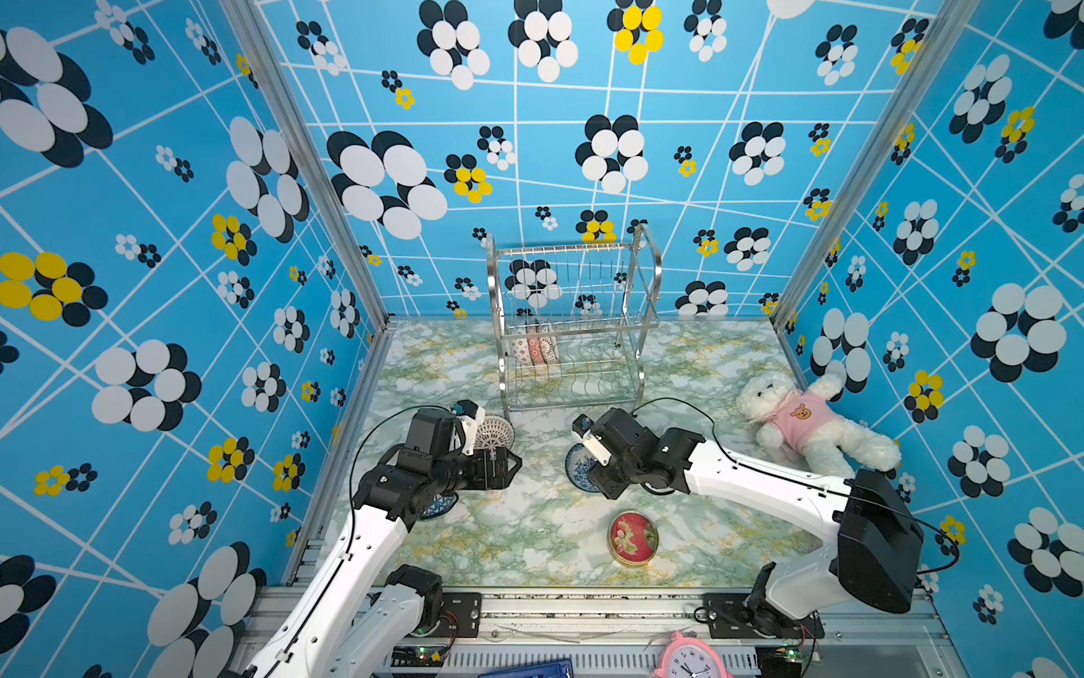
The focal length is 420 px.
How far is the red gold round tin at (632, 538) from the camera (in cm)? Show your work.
Real size ≈ 10.6 cm
Edge pixels: (613, 558), (652, 519)
Size in pixels = √((652 − 613)² + (558 − 519)²) = 55 px
Depth = focal length × real size / size in pixels = 420 × 10.6 / 55 = 80.9 cm
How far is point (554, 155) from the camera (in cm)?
90.9
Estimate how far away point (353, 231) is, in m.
1.041
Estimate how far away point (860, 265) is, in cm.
94.1
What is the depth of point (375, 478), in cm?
53.2
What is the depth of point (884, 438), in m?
0.821
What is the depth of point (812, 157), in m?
0.903
